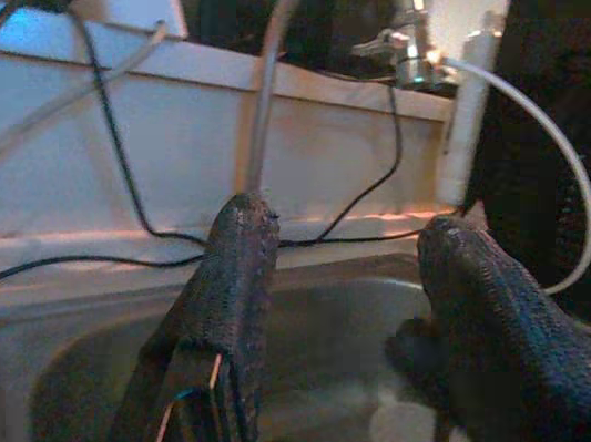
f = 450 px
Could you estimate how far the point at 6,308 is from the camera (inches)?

14.1 in

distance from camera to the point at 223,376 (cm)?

6.2 cm

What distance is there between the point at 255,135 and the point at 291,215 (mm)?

166 mm

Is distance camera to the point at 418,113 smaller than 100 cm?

yes

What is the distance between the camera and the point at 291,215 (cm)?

58.3 cm

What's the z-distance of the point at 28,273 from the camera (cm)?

40.2 cm

